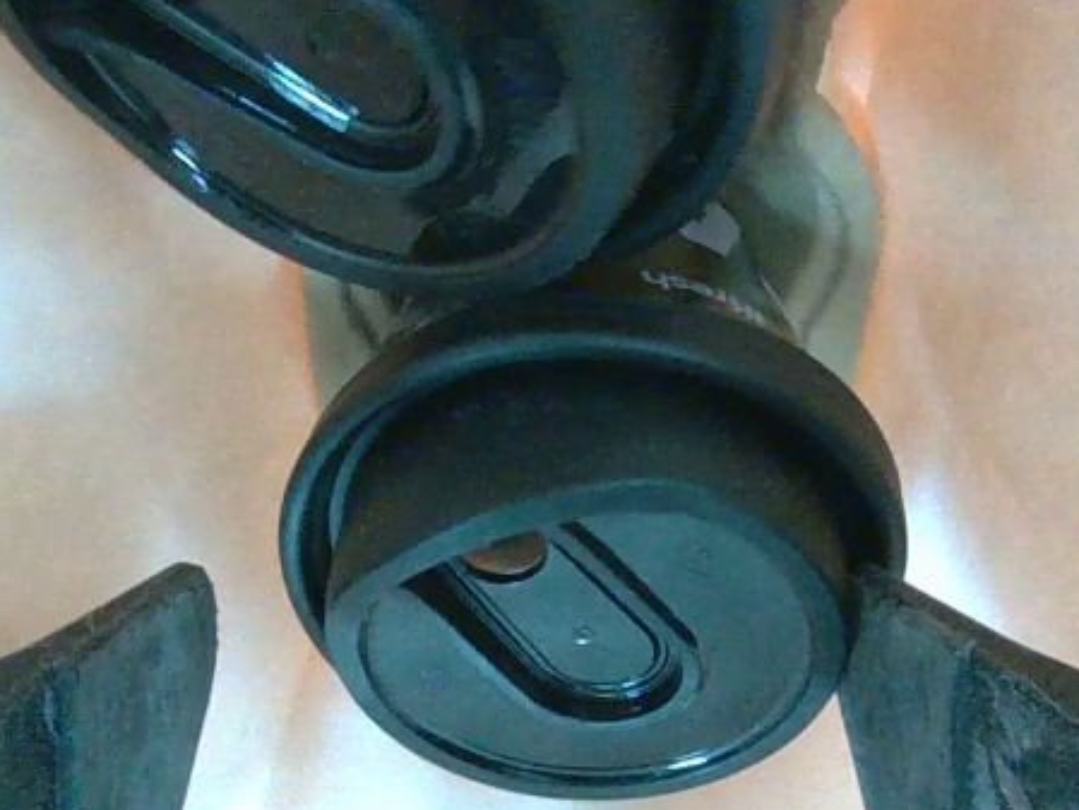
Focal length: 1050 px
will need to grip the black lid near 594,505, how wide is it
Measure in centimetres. 7.8
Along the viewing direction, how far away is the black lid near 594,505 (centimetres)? 12.5
